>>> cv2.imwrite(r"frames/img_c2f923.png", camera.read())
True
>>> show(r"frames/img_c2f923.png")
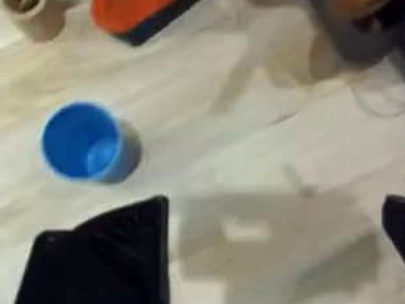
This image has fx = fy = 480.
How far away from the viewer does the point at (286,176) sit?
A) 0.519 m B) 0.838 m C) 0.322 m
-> A
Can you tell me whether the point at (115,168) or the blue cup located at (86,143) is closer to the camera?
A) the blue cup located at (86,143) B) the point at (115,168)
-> B
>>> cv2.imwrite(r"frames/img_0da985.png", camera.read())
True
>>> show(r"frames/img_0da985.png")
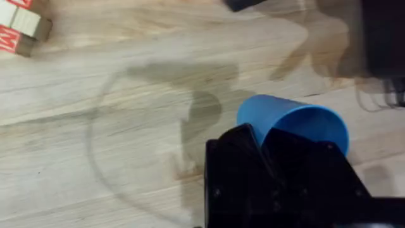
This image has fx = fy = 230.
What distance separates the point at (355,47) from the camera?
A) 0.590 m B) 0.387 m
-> B
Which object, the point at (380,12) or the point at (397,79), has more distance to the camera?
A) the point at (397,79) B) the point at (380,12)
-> A
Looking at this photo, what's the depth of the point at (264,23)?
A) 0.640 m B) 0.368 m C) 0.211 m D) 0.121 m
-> B
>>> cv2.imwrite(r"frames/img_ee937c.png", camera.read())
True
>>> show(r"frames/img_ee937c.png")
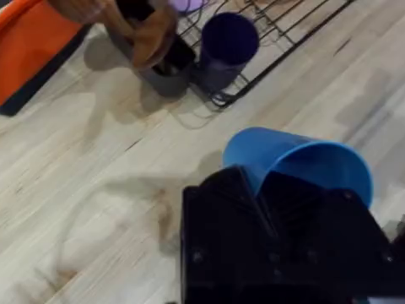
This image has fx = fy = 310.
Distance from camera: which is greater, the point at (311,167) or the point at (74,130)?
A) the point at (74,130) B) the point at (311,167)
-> A
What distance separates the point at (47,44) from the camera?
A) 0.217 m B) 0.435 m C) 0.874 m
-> B
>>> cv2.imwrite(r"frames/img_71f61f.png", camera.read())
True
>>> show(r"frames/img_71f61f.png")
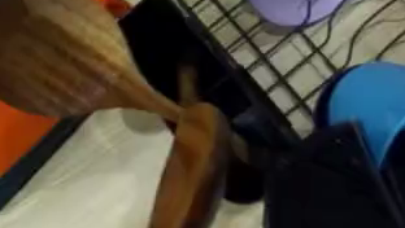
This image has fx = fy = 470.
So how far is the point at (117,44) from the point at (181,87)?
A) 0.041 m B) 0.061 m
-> B
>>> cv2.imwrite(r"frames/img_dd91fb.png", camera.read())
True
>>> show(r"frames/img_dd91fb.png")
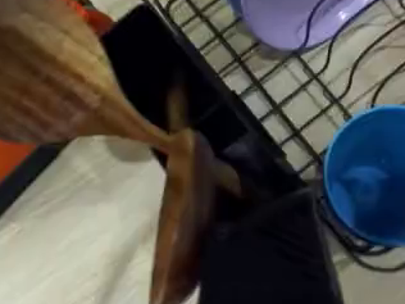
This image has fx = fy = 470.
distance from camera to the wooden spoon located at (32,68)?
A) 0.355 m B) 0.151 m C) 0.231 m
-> C
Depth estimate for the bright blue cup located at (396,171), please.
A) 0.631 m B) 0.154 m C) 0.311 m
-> C
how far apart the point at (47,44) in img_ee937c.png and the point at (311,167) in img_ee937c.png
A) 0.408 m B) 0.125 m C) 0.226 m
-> A
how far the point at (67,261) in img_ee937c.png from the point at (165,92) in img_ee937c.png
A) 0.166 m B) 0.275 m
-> B
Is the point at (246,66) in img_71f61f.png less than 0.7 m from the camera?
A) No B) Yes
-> B
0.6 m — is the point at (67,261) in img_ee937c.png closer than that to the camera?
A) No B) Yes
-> B
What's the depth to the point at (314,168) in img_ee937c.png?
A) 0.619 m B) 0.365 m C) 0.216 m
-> C
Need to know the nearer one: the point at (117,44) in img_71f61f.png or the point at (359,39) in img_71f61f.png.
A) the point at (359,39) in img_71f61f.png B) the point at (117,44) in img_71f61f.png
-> B
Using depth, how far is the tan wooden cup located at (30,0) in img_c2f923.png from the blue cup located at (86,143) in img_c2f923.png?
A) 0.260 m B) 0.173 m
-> B
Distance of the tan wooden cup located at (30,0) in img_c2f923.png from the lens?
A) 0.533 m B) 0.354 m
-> A
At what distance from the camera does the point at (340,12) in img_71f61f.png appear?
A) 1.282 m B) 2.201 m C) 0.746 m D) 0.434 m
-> D
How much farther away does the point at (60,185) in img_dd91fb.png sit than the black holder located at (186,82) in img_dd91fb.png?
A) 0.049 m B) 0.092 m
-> B
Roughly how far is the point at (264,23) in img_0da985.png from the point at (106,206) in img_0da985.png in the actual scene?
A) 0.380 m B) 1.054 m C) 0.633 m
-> A
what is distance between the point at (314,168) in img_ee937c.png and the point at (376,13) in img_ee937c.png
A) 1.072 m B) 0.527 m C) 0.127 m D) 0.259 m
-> B
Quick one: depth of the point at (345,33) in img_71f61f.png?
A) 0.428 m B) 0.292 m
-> A
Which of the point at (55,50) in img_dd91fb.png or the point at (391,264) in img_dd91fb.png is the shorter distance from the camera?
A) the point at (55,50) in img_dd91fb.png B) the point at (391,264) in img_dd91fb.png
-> A
